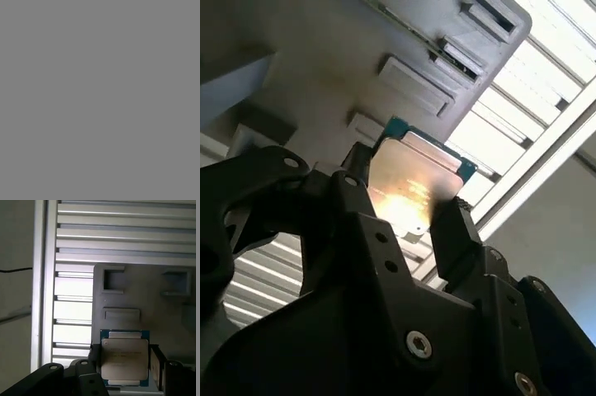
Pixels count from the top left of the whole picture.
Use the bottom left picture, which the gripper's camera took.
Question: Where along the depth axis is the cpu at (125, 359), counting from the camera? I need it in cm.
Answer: That's 15.5 cm.

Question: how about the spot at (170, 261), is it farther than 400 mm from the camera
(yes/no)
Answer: No

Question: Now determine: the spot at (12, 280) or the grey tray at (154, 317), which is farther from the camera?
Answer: The spot at (12, 280) sits farther back.

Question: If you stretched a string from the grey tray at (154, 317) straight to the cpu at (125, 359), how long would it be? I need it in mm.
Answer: My estimate is 139 mm.

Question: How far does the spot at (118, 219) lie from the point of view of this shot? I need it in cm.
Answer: Approximately 28.0 cm.

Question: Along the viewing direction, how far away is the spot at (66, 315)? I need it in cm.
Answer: It's 29.5 cm away.

